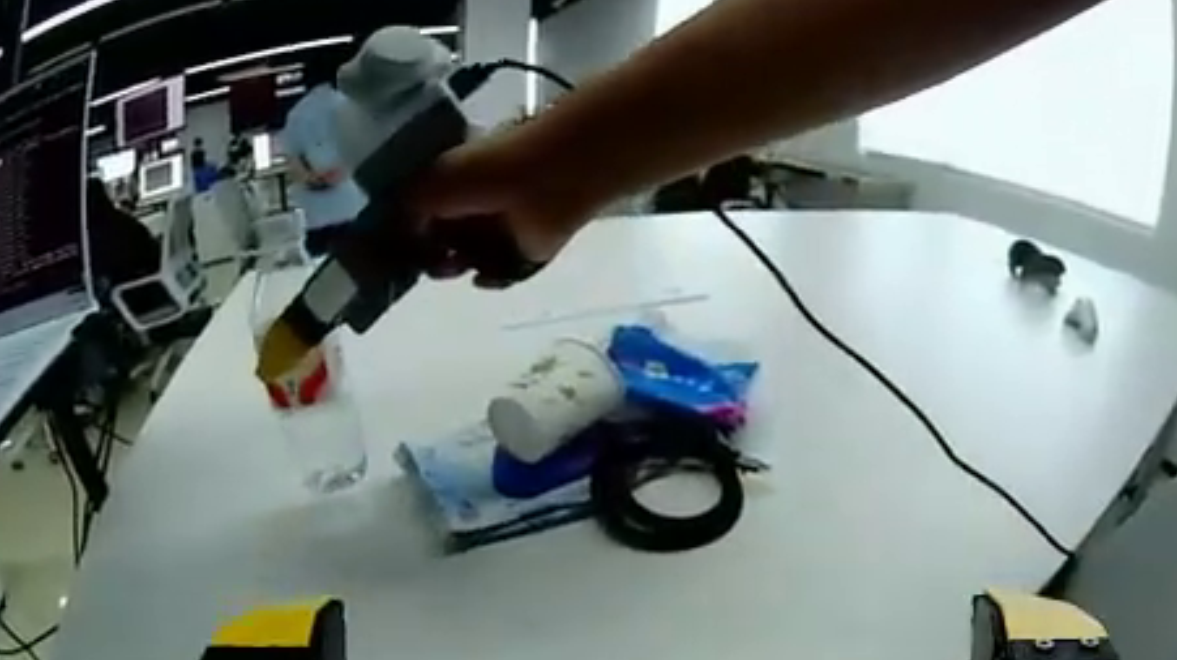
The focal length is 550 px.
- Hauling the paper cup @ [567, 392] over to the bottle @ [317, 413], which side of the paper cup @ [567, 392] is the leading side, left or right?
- left
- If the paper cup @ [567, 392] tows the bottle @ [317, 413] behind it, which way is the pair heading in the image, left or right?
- right
